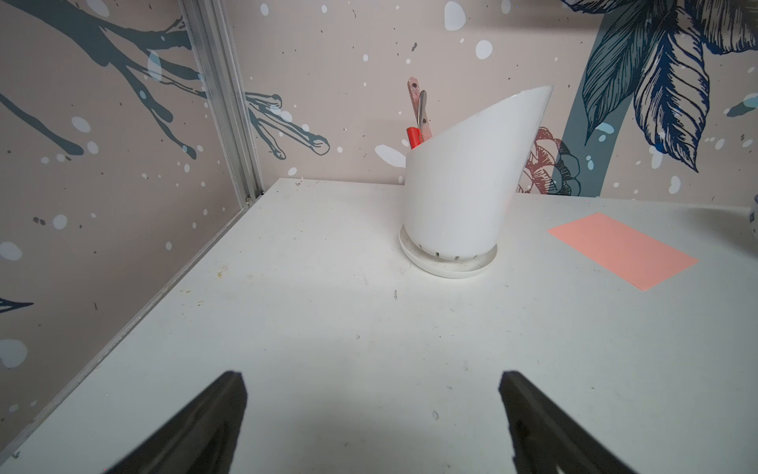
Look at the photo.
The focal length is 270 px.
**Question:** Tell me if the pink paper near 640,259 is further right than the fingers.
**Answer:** Yes.

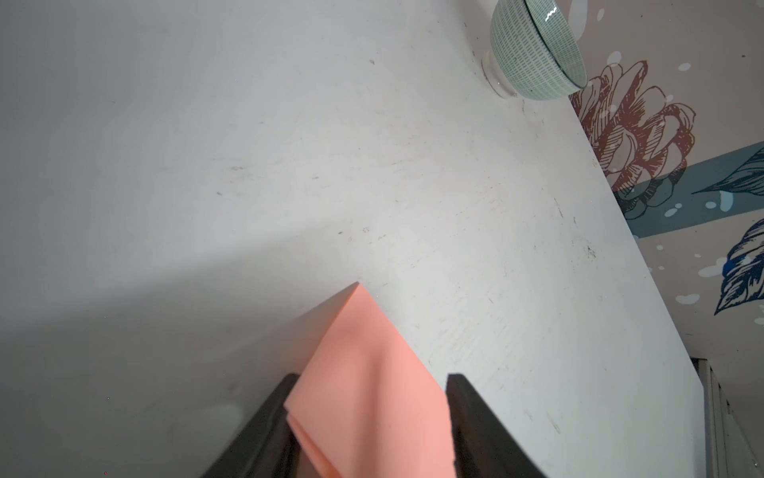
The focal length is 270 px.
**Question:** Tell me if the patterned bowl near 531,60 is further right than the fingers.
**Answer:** Yes.

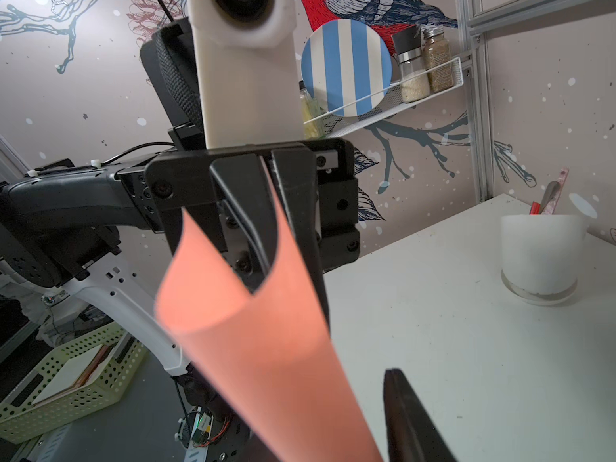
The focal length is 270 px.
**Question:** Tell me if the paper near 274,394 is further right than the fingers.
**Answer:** No.

